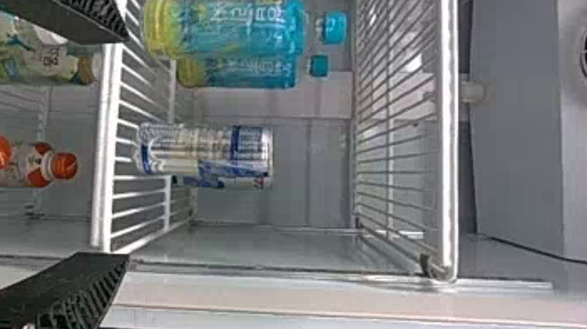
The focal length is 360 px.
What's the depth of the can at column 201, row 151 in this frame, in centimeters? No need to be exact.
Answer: 35
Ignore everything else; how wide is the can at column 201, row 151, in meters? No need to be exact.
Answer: 0.05
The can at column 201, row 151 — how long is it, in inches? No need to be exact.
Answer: 5
